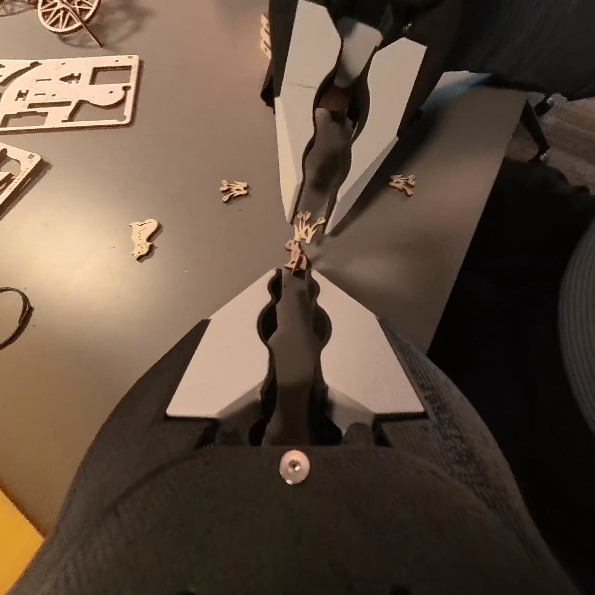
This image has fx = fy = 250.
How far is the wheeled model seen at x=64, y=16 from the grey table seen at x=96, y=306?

That's roughly 29.9 cm.

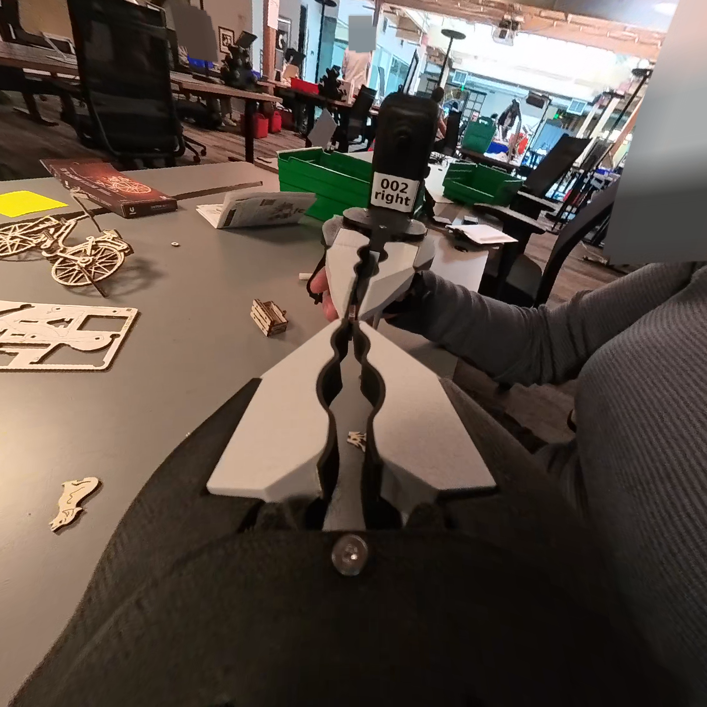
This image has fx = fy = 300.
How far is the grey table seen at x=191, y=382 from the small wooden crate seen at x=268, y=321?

That's roughly 9.6 cm.

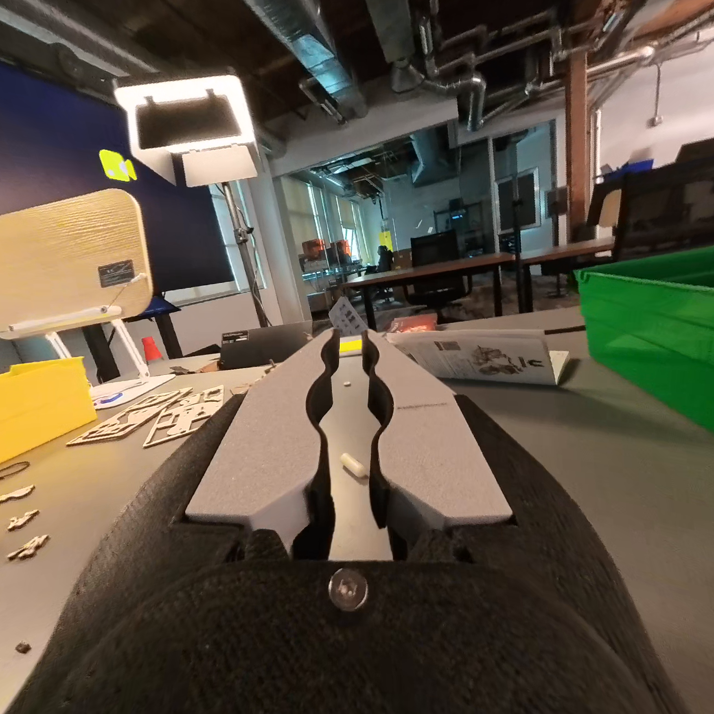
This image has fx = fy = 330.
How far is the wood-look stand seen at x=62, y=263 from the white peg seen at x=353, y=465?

That's roughly 70.1 cm.

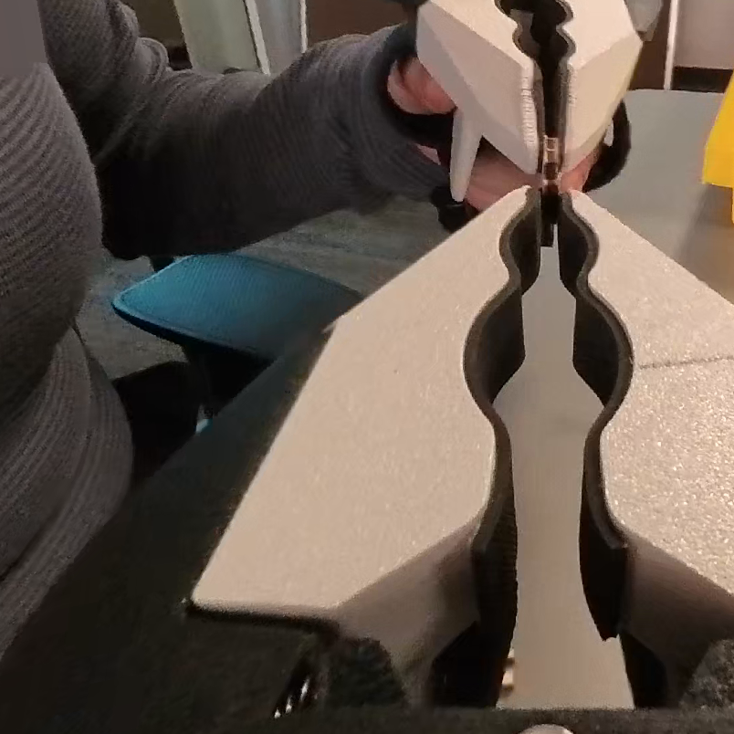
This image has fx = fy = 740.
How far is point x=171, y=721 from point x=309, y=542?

That's roughly 1.7 cm.

